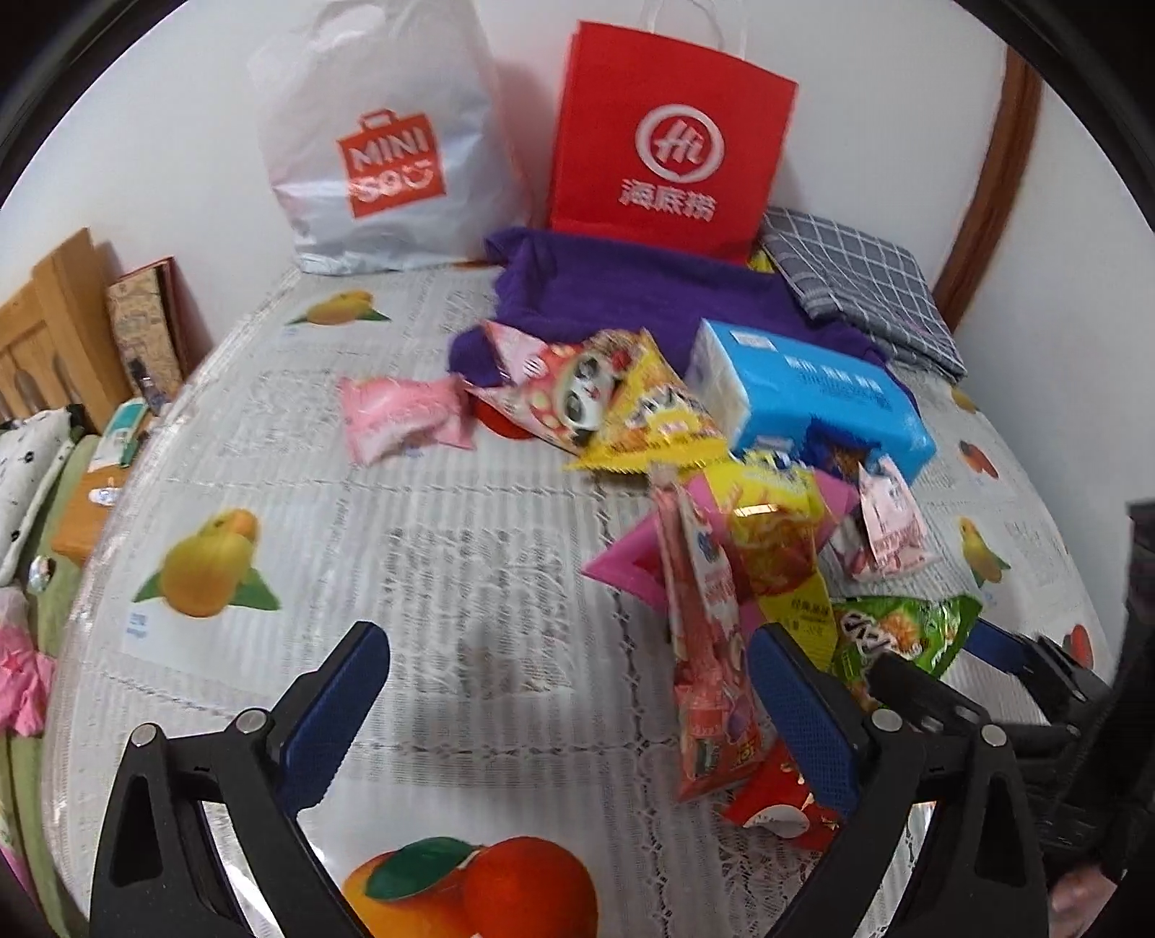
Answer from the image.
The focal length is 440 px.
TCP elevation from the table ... 4 centimeters
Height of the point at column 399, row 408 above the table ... 2 centimeters
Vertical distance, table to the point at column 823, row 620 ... 3 centimeters
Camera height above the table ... 16 centimeters
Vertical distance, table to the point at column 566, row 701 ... 0 centimeters
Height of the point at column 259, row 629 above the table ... 0 centimeters
